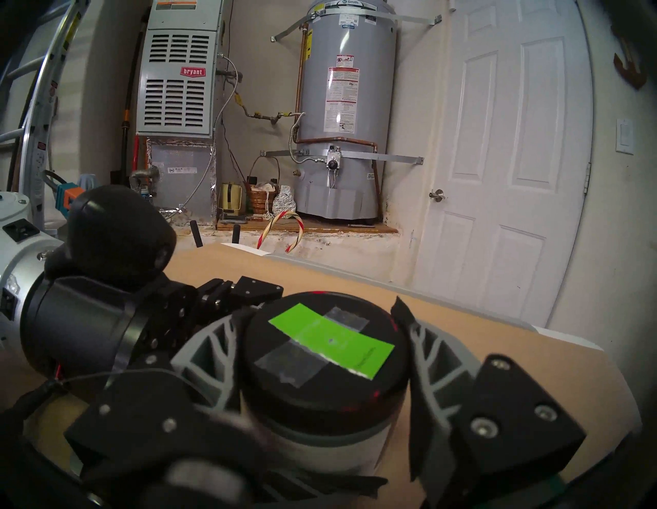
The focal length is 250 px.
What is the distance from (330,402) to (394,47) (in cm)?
204.4

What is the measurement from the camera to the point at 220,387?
0.069 meters

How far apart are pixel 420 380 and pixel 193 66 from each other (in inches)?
57.08

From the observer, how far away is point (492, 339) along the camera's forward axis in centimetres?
25.5

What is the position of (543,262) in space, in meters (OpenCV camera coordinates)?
(0.831, 0.049, 0.834)

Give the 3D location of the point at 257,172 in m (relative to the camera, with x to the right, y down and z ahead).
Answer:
(-0.489, -0.562, 1.786)

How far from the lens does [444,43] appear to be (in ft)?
4.002

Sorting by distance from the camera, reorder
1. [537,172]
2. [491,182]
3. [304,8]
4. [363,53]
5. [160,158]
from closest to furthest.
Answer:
[537,172]
[491,182]
[160,158]
[363,53]
[304,8]

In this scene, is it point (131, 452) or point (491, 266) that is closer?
point (131, 452)

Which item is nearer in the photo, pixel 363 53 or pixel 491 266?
pixel 491 266

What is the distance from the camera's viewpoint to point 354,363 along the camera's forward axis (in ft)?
0.283

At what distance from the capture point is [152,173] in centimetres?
122.4

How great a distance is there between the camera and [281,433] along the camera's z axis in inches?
3.12

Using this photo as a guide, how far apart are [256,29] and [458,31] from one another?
1419mm

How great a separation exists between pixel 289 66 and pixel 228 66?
76.7 cm

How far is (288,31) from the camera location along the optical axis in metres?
1.584

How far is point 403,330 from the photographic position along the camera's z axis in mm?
103

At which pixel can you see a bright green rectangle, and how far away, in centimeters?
(331, 340), 9.6 centimeters
